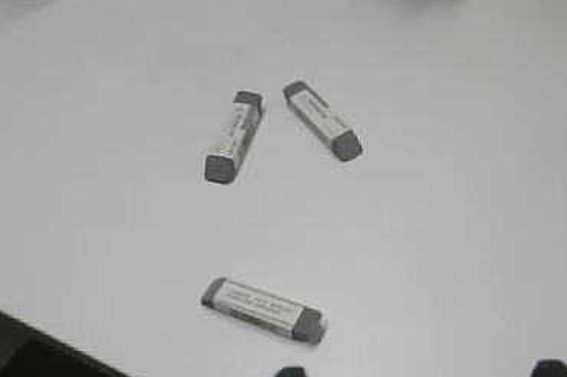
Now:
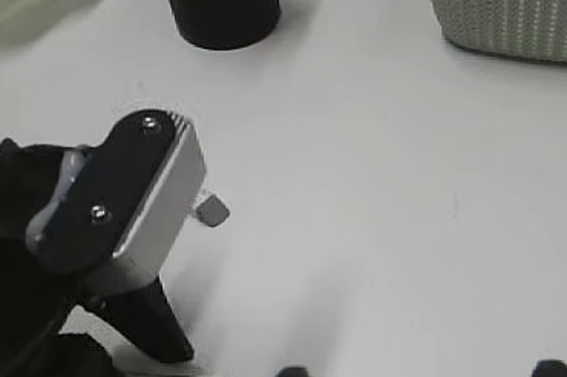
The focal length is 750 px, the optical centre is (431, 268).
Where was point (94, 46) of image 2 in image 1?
out of view
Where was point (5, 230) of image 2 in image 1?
moved
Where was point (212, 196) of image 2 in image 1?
[349, 131]
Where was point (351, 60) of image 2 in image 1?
[515, 23]
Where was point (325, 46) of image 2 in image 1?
[492, 3]
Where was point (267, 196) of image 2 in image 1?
[402, 144]
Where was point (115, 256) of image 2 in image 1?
moved
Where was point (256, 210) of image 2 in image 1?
[388, 155]
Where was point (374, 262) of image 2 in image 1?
[492, 235]
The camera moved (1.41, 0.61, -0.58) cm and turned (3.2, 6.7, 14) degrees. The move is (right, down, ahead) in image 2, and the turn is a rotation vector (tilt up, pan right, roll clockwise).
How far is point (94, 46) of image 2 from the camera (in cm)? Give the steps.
In image 1: out of view, so can't triangulate
Depth ≈ 52.9 cm
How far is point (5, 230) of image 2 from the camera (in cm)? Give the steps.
In image 1: it moved, so can't triangulate
Depth ≈ 25.5 cm
